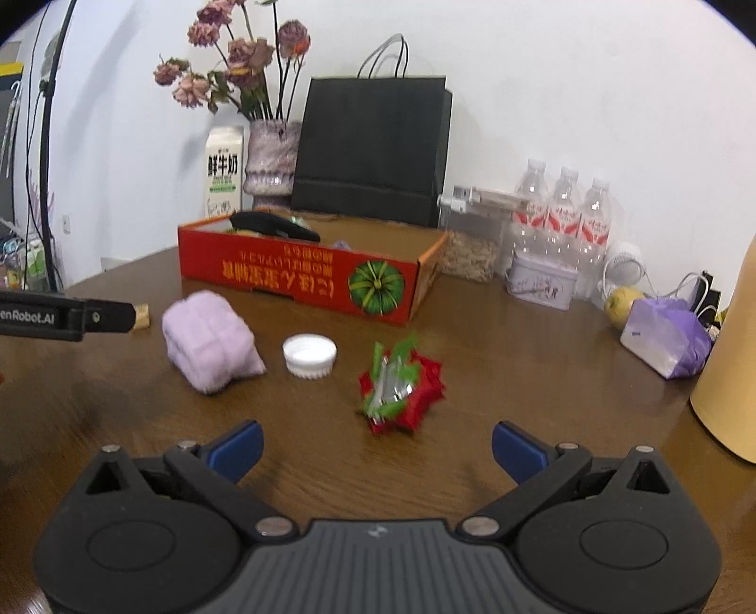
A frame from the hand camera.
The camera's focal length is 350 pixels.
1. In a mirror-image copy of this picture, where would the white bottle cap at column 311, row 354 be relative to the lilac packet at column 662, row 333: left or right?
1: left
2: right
2
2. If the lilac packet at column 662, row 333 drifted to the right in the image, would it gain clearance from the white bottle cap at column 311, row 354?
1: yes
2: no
1
